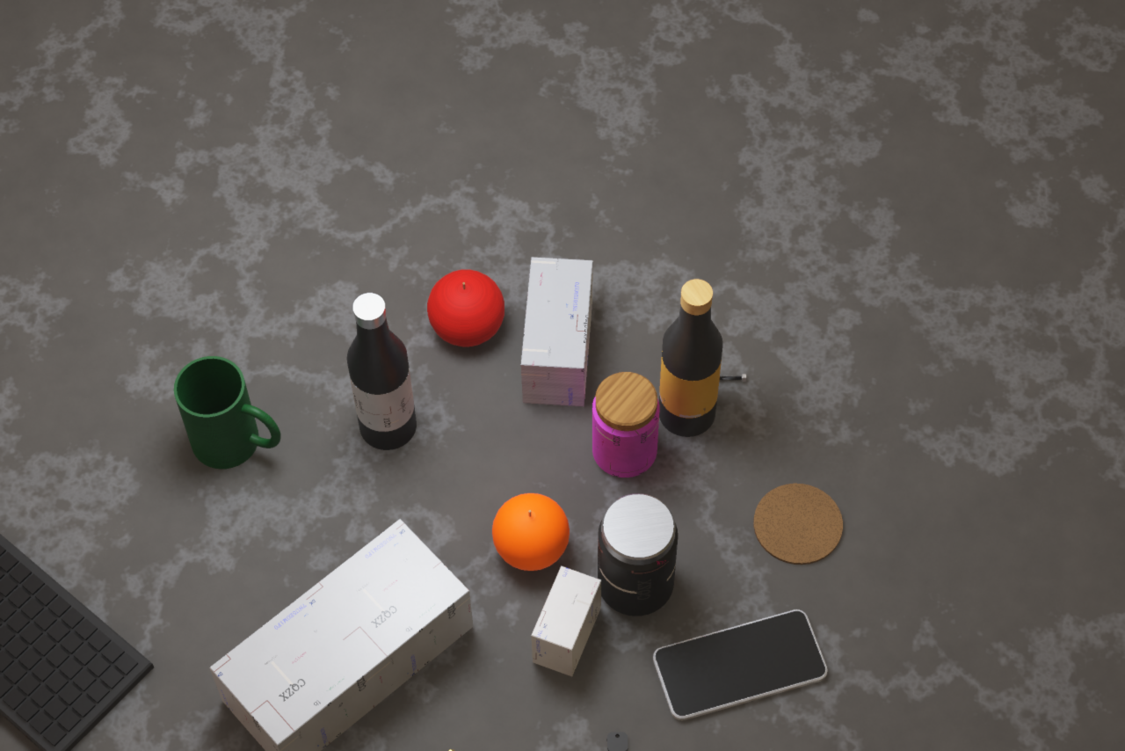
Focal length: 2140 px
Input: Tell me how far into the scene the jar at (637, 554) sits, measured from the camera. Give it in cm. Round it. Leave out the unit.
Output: 201
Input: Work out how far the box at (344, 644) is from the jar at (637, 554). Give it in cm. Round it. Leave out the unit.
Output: 29
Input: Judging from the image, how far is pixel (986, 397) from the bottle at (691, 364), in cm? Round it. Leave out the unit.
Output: 35
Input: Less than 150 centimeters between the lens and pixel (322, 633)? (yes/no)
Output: no
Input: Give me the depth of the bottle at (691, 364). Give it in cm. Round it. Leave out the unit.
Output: 210
